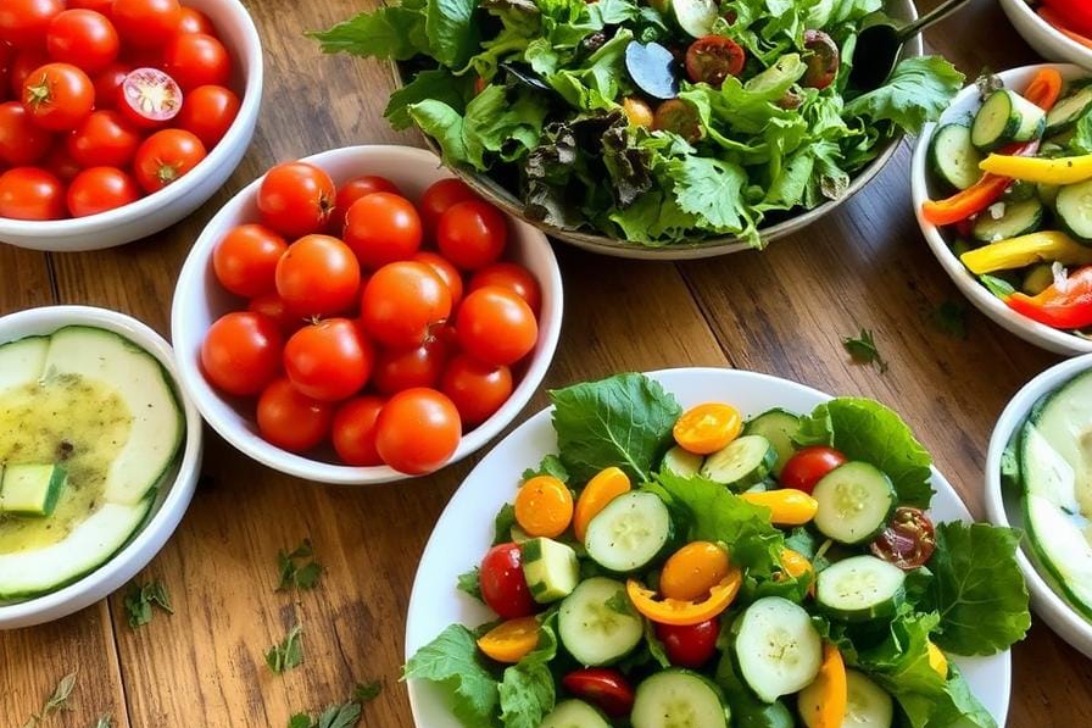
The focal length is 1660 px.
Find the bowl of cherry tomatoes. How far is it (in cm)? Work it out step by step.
Pixel: (363, 317)
Edge pixels: (172, 332), (562, 301)
Apparent span = √((562 − 172)² + (332 − 301)²) = 391 px
True span ≈ 18.1 cm
Depth = focal length × true span / apparent span = 1660 × 18.1 / 391 = 76.8 cm
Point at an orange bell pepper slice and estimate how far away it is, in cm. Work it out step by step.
Pixel: (684, 606)
Edge pixels: (633, 606), (735, 596)
Apparent span = √((735 − 633)² + (606 − 596)²) = 102 px
True span ≈ 4.2 cm
Depth = focal length × true span / apparent span = 1660 × 4.2 / 102 = 68.4 cm
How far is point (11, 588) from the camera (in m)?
0.72
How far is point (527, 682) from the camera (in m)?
0.68
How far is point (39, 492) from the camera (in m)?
0.74
